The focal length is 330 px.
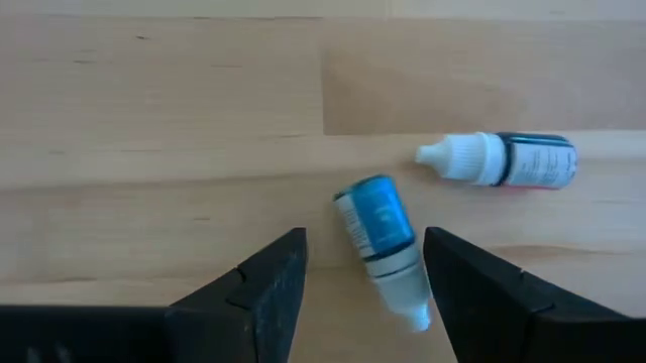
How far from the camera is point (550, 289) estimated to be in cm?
6.3

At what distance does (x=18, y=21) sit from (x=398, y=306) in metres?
0.17

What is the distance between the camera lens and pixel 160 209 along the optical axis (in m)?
0.11

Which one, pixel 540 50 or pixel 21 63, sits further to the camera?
pixel 540 50

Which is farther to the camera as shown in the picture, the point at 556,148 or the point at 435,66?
the point at 435,66

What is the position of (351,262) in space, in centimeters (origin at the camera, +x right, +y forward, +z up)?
(0.9, 11.5, -2.7)

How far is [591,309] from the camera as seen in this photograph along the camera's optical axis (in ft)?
0.18

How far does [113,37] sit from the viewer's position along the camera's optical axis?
0.12 meters

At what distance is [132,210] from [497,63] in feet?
0.49

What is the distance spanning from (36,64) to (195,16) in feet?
0.19

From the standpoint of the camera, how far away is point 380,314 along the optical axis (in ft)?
0.37

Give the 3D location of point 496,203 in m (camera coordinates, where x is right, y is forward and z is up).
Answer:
(0.065, 0.124, -0.007)

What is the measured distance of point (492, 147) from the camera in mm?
111

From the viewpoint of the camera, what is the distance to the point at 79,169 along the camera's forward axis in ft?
0.37

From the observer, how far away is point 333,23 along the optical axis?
5.13 inches

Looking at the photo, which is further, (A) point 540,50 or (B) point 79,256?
(A) point 540,50

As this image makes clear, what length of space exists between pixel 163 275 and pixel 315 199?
0.06 m

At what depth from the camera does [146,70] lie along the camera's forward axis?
0.393 feet

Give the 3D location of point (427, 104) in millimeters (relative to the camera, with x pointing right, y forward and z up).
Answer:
(40, 128, 32)

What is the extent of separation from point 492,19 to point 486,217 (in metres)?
0.09

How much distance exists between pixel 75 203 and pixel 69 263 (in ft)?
0.07
